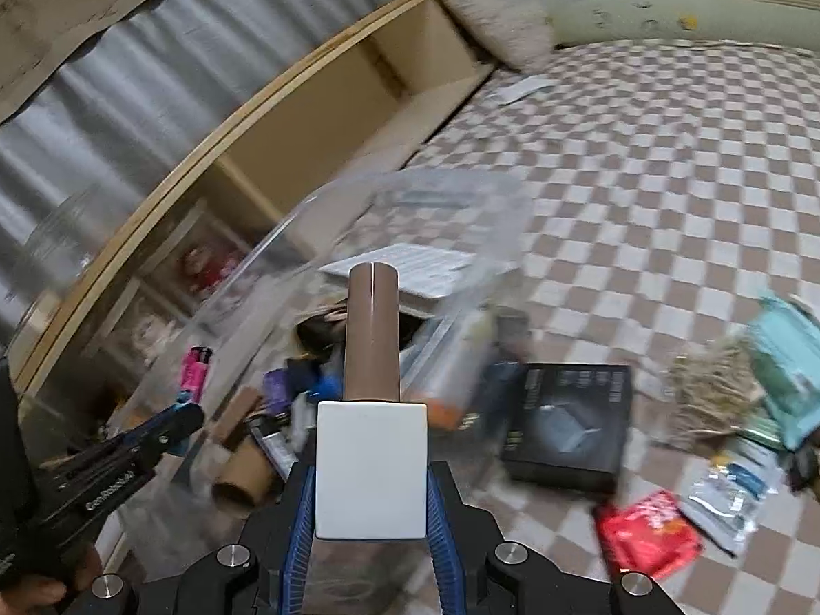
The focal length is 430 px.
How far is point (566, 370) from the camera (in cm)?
34.3
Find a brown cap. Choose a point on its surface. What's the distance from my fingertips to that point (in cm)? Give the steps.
Where the fingertips would meet: pixel (374, 483), depth: about 12.9 cm
Brown cap: pixel (372, 375), depth: about 12.8 cm
Ahead = object depth - fingertip depth = 12.8 - 12.9 = -0.1 cm
Right of the fingertips: about -0.1 cm
Down from the fingertips: about -3.4 cm
Straight-line distance = sqrt(ahead^2 + right^2 + down^2) = sqrt((-0.1)^2 + (-0.1)^2 + (-3.4)^2) = 3.4 cm
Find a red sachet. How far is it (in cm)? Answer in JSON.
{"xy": [648, 537], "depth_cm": 25.1}
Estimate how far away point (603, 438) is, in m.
0.287
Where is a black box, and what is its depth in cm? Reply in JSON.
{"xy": [571, 413], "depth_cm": 31.6}
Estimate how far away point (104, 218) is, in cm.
71.9
